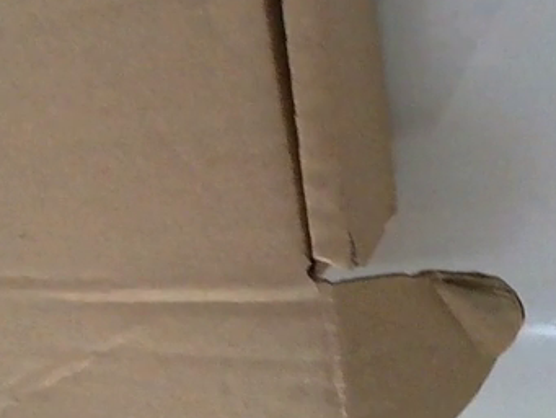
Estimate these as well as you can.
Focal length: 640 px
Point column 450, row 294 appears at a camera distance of 13 centimetres.
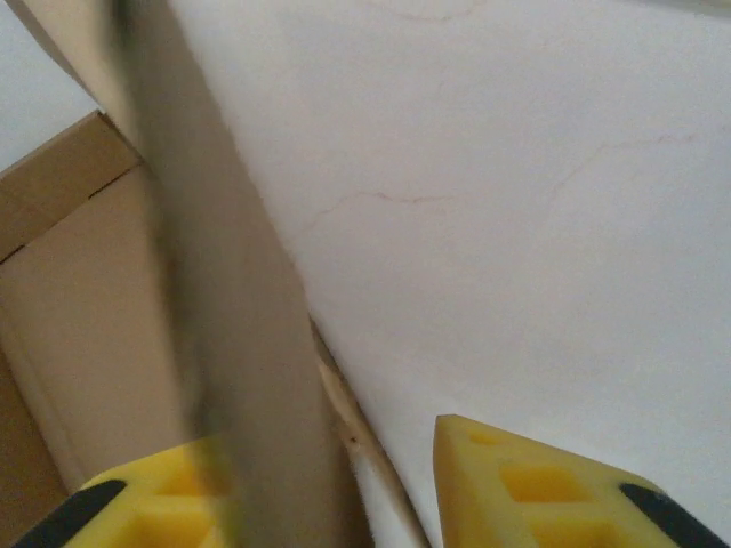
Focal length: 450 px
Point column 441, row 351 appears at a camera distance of 26 centimetres.
